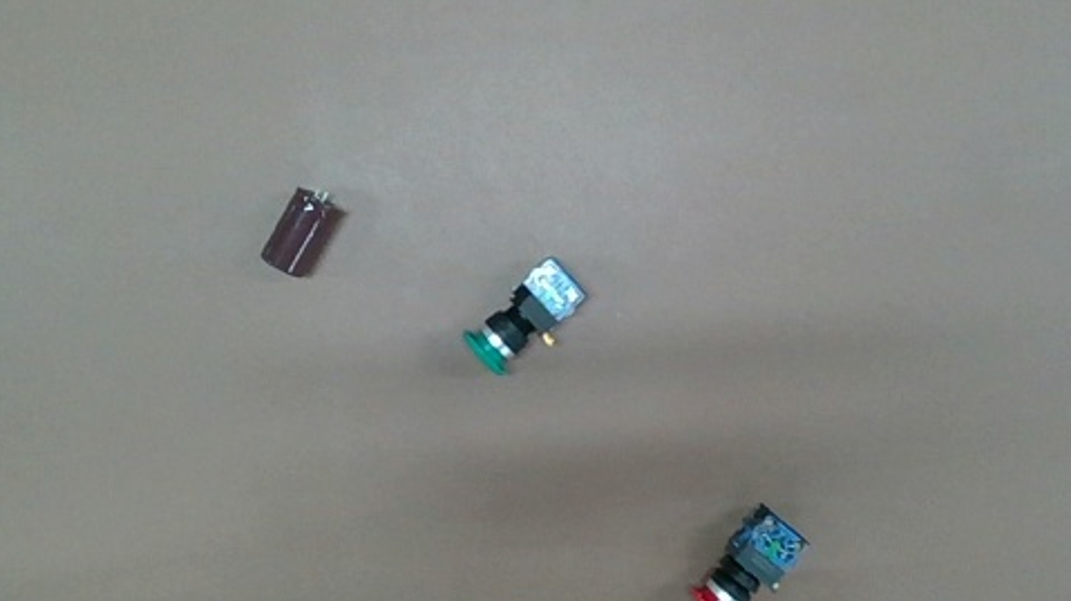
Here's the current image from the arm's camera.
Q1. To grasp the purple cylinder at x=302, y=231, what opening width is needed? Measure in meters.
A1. 0.034 meters

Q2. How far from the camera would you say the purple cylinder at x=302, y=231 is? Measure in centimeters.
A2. 54.1 centimeters

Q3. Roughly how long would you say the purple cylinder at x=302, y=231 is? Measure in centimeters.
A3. 5.6 centimeters

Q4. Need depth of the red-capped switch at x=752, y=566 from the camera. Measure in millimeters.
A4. 560 millimeters

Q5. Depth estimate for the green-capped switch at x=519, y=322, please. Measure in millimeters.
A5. 549 millimeters

